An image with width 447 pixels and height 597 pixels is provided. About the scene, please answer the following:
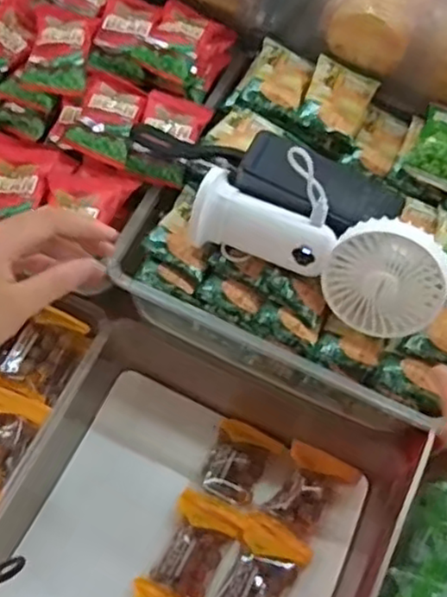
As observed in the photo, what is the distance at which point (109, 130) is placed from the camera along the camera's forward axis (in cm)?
56.3

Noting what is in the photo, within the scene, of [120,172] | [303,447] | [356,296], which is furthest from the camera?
[303,447]

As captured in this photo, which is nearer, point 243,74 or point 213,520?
point 213,520

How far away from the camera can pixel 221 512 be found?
592mm

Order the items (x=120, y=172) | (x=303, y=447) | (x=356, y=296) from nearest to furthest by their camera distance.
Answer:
(x=356, y=296), (x=120, y=172), (x=303, y=447)

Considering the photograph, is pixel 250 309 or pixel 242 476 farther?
pixel 242 476

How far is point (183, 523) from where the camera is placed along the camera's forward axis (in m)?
0.581

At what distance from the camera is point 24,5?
2.024 ft

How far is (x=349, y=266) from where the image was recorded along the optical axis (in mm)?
499

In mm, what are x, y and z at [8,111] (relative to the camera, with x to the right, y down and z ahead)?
(-200, -171, 607)

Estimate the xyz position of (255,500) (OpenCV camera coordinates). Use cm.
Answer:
(3.0, 19.2, 61.1)

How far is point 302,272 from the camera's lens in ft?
1.685

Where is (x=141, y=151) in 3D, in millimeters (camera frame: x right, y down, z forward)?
(-72, -124, 569)

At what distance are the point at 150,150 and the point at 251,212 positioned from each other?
12.0cm

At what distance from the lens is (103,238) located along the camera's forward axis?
1.351 ft

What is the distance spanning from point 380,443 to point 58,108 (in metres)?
0.429

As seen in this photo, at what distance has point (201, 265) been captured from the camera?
0.546 m

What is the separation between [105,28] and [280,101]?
0.173m

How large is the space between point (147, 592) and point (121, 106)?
42.1 cm

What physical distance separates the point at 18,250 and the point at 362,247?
24.3 cm

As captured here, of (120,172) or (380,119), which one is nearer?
(120,172)

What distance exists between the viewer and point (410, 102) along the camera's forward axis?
0.716 meters

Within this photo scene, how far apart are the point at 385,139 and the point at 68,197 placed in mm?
291
